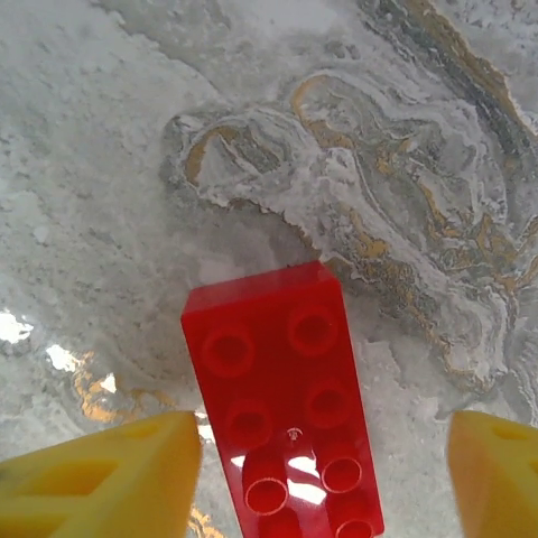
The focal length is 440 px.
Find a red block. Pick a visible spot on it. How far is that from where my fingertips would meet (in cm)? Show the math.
Where the fingertips would meet: pixel (323, 435), depth ≈ 9.3 cm
Red block: pixel (268, 335), depth ≈ 8.6 cm
Forward = object depth − fingertip depth = 8.6 − 9.3 = -0.7 cm
Right of the fingertips ≈ -1.1 cm
Down from the fingertips ≈ -2.2 cm
Straight-line distance = √(forward² + right² + down²) = √((-0.7)² + (-1.1)² + (-2.2)²) = 2.6 cm
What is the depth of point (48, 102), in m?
0.088
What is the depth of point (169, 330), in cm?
10.2
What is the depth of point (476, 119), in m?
0.104
